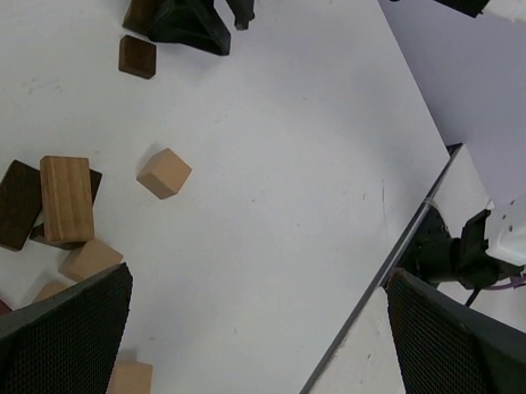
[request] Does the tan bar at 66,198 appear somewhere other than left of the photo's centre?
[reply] no
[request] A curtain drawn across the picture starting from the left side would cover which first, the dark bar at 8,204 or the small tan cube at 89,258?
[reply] the dark bar
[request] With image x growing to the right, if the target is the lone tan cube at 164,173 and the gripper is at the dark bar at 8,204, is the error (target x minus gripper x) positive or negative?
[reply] positive
